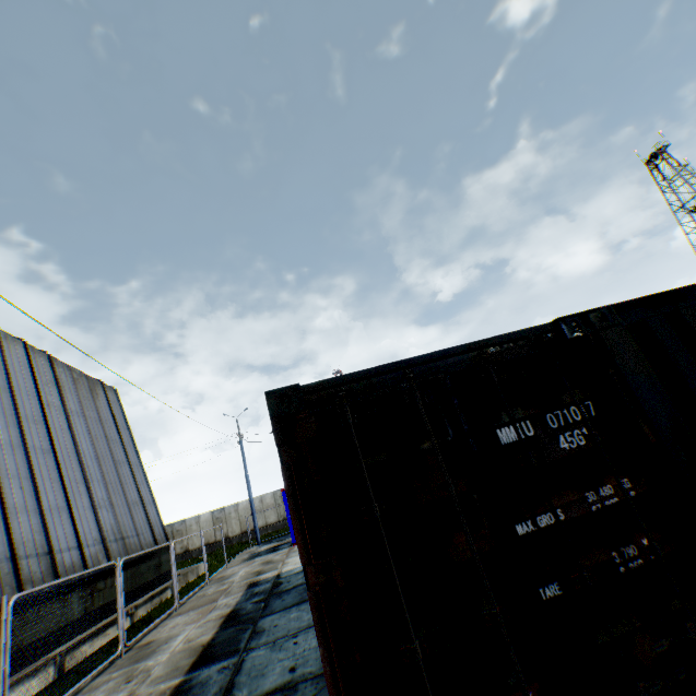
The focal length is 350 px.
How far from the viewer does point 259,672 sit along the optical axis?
553 cm

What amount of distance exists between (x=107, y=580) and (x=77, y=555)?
1.84 m

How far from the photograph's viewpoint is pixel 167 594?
15.3 meters

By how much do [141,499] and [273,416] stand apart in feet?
65.3

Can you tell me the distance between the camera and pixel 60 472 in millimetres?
12887

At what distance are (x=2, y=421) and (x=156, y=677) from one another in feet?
32.2

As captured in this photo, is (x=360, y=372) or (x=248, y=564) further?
(x=248, y=564)

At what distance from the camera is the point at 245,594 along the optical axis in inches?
440

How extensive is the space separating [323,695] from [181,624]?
799 cm

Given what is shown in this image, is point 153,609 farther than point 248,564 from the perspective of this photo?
No

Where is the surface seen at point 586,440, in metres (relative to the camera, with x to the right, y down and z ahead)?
(1.71, 0.67, 2.51)

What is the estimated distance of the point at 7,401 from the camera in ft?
39.5

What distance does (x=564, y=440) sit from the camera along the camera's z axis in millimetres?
2503

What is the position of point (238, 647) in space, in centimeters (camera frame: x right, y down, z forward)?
(-214, 589, 687)

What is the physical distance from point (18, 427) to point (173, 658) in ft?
31.6

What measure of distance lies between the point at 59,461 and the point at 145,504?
21.1ft

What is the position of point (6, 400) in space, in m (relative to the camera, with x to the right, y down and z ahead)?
(-11.74, 1.82, 12.01)

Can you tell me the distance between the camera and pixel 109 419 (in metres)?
18.8

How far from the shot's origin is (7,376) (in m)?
12.6

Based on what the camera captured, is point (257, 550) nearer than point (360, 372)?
No

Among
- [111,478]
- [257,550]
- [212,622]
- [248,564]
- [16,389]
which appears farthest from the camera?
[257,550]

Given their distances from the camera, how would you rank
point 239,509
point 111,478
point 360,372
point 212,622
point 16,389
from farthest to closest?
1. point 239,509
2. point 111,478
3. point 16,389
4. point 212,622
5. point 360,372

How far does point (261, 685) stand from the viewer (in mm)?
5099
